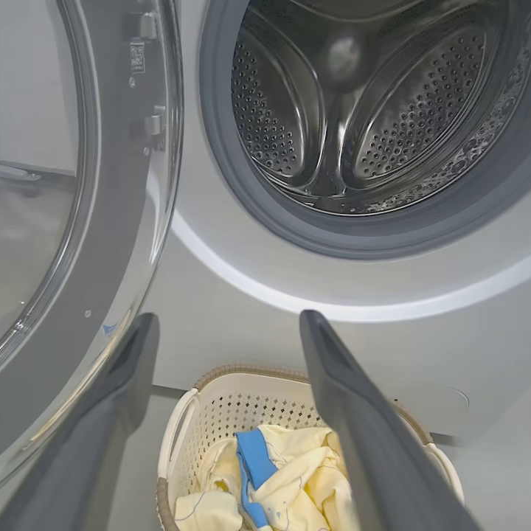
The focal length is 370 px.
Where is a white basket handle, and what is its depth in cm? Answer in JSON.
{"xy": [178, 425], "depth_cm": 38.0}
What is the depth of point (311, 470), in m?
0.396
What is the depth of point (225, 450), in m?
0.452
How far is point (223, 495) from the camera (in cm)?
37.4
